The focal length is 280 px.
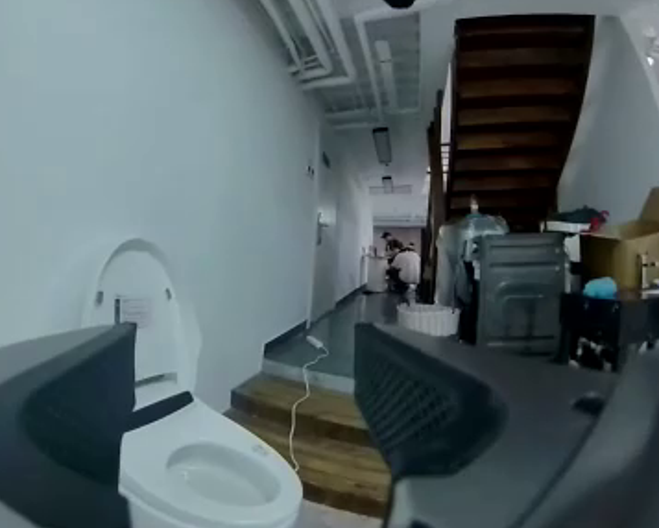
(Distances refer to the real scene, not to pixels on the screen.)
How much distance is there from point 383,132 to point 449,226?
1.48 m

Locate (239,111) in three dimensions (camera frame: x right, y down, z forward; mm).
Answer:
(-453, -806, 1272)

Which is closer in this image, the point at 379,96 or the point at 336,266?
the point at 379,96

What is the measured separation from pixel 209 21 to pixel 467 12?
5.684 feet

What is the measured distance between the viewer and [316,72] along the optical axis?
196.1 cm

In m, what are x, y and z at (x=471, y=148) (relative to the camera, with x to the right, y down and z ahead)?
(1.377, -0.994, 2.464)

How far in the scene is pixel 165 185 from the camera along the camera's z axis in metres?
0.86

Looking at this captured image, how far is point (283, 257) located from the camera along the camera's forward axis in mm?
1989

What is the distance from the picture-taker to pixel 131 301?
0.70 metres

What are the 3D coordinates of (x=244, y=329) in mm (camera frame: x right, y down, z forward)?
(-460, 384, 1549)

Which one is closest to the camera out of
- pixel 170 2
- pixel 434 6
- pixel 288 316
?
pixel 170 2

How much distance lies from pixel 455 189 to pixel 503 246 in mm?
1609

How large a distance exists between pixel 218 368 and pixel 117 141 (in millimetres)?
1149

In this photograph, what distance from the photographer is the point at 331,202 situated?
10.621ft

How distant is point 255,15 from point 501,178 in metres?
2.78

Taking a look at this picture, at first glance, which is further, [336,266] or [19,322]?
[336,266]

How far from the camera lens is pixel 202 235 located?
110.3 centimetres

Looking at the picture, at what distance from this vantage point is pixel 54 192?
469 mm

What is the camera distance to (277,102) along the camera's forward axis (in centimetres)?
171.0

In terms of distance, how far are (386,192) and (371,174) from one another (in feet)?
1.48

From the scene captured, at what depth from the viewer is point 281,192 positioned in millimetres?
1876

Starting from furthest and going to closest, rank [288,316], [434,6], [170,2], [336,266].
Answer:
1. [336,266]
2. [288,316]
3. [434,6]
4. [170,2]

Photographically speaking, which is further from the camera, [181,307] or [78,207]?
[181,307]
